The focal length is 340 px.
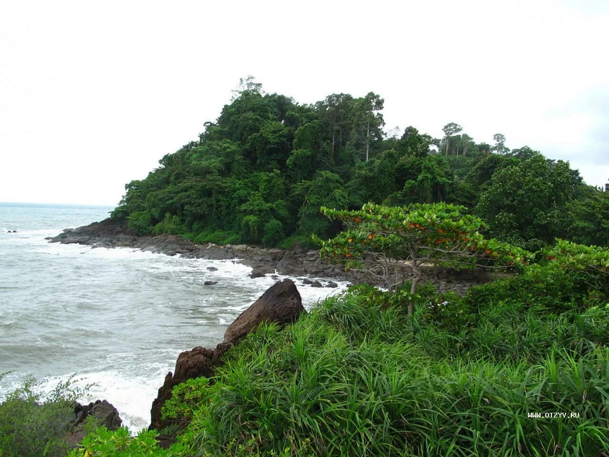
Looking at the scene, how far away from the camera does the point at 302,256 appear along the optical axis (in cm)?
2450

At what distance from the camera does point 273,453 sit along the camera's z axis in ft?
8.83

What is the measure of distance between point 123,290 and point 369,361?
51.5 feet

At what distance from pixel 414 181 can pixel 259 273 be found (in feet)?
41.1

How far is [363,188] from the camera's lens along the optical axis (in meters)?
26.8

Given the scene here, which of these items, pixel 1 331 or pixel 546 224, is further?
pixel 546 224

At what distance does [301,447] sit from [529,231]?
17.3 meters

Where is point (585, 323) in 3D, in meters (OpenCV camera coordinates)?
(3.84, 1.30, 4.69)

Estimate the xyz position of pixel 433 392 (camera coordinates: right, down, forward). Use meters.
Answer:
(1.13, 1.44, 3.01)

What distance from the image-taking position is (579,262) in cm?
531

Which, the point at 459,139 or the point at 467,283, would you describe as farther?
the point at 459,139

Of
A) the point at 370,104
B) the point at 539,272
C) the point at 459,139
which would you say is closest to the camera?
the point at 539,272

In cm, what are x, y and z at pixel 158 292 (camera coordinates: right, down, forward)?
(-685, 297, 1608)

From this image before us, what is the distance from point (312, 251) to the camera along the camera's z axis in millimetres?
25266

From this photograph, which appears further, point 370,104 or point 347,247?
point 370,104

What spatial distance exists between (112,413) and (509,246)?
7351mm

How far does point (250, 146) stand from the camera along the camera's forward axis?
32.4 m

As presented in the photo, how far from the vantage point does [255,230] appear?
2716 cm

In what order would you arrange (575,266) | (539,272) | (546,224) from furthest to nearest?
(546,224), (539,272), (575,266)

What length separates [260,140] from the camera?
104 ft

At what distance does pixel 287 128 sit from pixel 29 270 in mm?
22615

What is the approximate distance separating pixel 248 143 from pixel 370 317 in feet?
94.5

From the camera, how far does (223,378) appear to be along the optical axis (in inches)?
202
